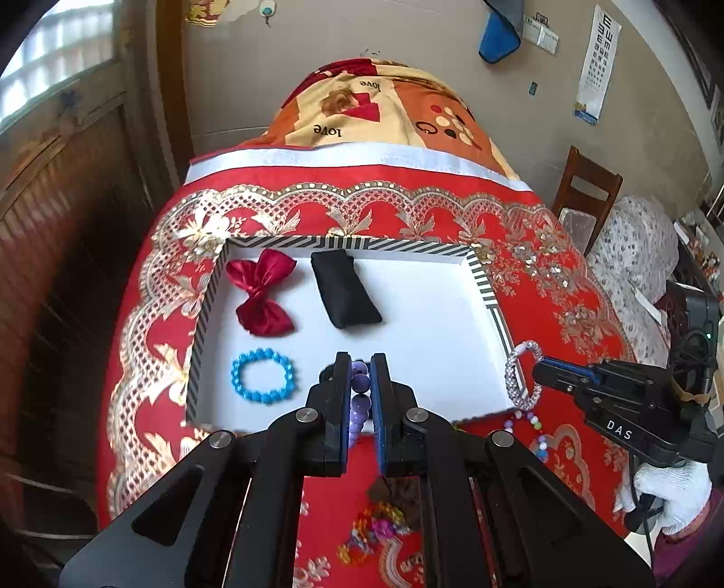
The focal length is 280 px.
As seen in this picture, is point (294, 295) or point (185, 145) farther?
point (185, 145)

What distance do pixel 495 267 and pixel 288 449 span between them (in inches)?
16.78

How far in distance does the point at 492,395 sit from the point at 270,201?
399 millimetres

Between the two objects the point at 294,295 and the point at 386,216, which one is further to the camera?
the point at 386,216

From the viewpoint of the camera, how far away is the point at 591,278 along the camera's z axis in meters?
0.439

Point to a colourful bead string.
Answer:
(529,425)

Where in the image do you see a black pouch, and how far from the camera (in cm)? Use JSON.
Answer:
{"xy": [343, 289], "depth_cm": 29.7}

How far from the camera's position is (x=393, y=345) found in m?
0.300

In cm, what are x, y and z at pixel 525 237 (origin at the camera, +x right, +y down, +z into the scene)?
(32.9, -11.6, 47.2)

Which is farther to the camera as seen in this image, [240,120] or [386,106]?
[240,120]

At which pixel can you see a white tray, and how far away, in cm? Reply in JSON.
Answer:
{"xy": [430, 326], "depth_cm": 32.1}

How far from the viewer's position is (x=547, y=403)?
27.5 cm

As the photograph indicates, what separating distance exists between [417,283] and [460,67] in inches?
27.07

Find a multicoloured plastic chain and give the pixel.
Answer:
(371, 529)

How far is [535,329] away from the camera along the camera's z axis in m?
0.343

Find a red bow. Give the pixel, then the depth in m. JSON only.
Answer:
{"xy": [261, 291], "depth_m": 0.294}

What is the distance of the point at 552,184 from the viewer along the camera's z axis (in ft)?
3.025

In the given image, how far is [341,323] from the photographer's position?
28.2 centimetres

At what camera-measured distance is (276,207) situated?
0.386 metres

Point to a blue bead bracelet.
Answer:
(262, 375)

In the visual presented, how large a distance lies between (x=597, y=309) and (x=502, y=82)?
0.703m

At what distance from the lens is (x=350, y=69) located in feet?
1.706

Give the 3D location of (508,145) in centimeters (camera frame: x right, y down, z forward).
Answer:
(52.8, -53.1, 77.2)
